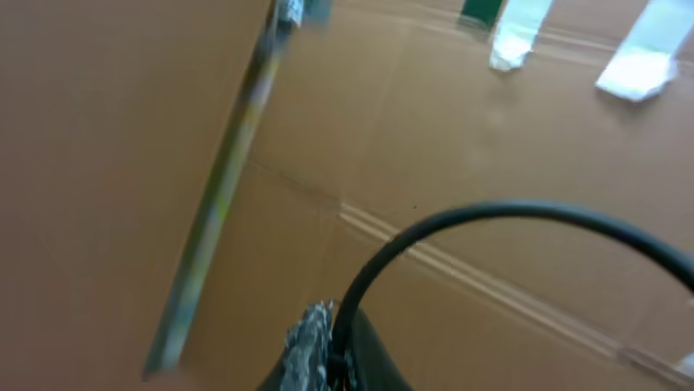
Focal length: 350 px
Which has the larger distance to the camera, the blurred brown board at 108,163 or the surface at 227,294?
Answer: The surface at 227,294.
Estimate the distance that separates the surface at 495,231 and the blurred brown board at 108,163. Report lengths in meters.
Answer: 0.492 meters.
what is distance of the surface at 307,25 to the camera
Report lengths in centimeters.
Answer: 57.5 centimeters.
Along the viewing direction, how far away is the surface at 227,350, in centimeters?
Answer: 65.8 centimeters.
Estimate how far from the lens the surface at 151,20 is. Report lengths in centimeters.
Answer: 41.5 centimeters.
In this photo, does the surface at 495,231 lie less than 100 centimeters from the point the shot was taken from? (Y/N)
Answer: Y.
